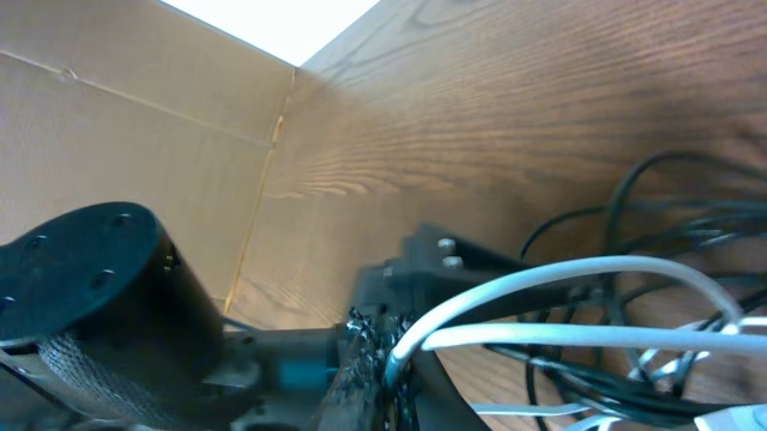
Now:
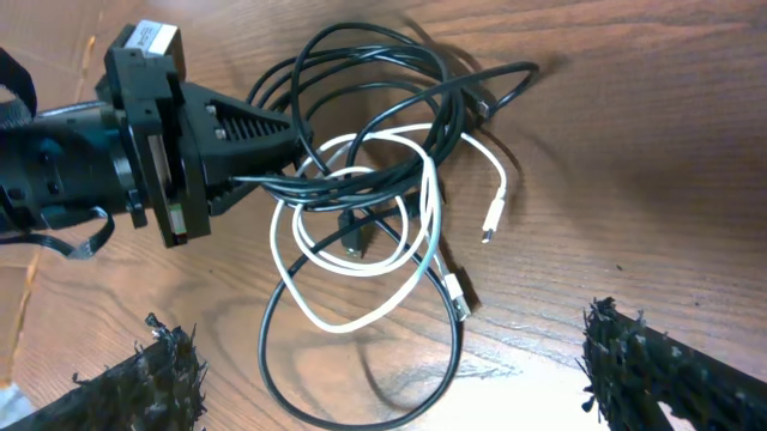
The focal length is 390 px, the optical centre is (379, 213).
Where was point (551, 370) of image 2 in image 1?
out of view
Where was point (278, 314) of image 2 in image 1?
hidden
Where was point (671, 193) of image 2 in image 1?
out of view
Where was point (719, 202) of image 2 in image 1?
out of view
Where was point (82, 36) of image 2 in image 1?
[274, 117]
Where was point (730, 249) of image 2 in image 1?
out of view
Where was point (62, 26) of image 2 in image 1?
[262, 112]
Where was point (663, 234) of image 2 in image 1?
out of view
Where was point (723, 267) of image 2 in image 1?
out of view
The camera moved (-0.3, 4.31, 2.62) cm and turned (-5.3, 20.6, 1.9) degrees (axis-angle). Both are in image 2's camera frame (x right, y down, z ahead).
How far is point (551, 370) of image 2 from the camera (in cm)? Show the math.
Match in image 1: out of view, so can't triangulate
Depth ≈ 19.7 cm
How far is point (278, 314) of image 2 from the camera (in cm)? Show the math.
Match in image 1: hidden, so can't triangulate
Depth ≈ 32.1 cm
